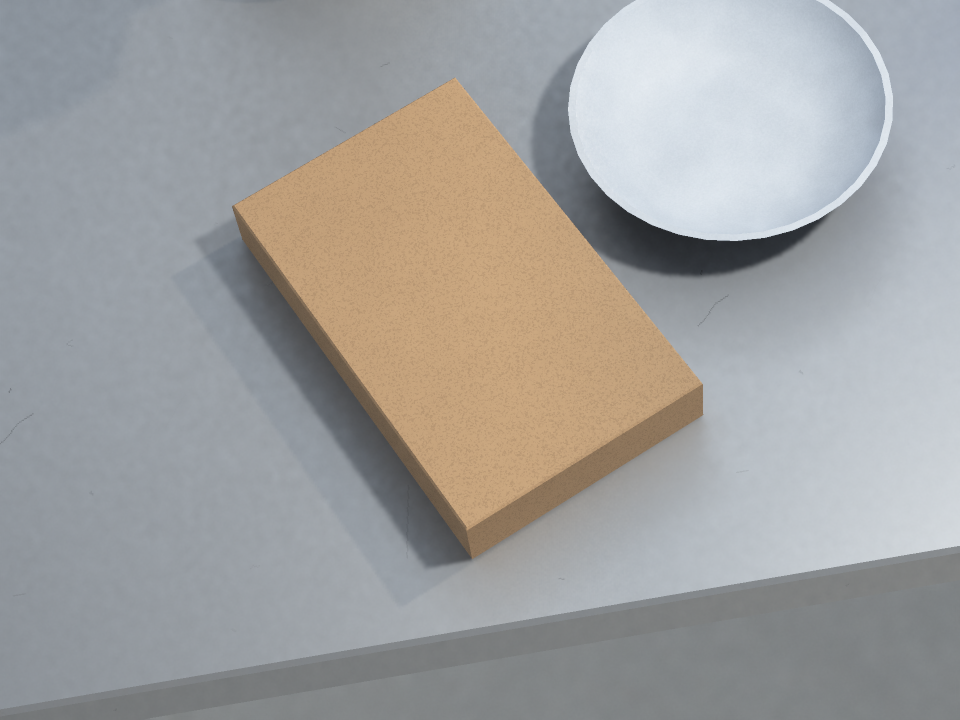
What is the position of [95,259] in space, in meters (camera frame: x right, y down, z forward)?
(-0.159, -0.041, 1.037)

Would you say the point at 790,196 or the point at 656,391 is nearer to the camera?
the point at 656,391

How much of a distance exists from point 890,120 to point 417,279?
7.89 inches

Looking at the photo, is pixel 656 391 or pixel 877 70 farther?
pixel 877 70

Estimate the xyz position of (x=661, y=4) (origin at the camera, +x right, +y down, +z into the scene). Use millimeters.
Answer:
(76, -148, 1048)

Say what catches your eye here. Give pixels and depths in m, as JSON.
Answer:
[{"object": "box", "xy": [468, 315], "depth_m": 0.978}]

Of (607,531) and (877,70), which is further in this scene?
(877,70)

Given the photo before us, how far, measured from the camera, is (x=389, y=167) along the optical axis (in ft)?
3.329

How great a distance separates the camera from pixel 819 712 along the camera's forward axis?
1731 millimetres

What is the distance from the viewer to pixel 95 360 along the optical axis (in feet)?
3.326

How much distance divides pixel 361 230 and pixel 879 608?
86.1 cm

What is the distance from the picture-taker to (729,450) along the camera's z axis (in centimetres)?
97.0

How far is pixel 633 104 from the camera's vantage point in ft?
3.426

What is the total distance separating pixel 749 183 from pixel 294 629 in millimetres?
261

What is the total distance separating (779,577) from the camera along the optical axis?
94.3 centimetres

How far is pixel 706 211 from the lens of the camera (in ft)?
3.336

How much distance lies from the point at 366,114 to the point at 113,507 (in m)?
0.204

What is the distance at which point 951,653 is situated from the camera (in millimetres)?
1743
